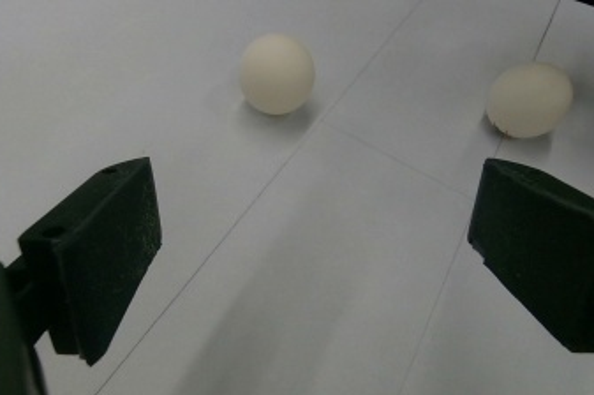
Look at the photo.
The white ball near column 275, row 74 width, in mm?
37 millimetres

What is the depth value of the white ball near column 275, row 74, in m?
0.183 metres

